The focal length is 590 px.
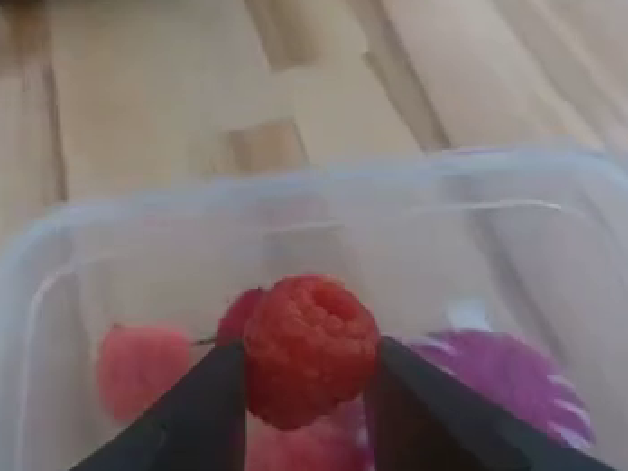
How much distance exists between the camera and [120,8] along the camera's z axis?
280 mm

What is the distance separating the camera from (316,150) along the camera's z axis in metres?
0.232

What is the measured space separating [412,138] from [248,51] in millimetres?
86

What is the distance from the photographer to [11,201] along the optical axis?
210 mm

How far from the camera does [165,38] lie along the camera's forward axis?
268 millimetres

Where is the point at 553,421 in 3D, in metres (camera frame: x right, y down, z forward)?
(0.052, 0.040, 0.131)

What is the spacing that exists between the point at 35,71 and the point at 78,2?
52 mm

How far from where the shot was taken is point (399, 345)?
10.2 centimetres

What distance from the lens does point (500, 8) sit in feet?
0.951

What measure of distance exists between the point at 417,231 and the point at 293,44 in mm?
113

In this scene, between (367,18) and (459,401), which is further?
(367,18)

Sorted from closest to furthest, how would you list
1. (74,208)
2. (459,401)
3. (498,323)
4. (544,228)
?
1. (459,401)
2. (74,208)
3. (498,323)
4. (544,228)

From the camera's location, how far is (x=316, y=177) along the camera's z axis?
0.158 metres

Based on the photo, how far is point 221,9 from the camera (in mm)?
282

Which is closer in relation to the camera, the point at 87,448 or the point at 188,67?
the point at 87,448

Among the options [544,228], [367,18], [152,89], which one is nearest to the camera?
[544,228]

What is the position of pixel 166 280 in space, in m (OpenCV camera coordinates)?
(-0.050, 0.015, 0.194)

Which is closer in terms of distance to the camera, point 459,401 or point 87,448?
point 459,401

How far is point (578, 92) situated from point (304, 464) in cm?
20.0

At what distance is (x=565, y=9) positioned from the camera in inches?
11.47

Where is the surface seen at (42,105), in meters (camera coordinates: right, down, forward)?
(-0.116, -0.056, 0.240)

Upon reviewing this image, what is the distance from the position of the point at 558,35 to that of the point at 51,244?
24.2cm

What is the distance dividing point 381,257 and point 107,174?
0.356 ft
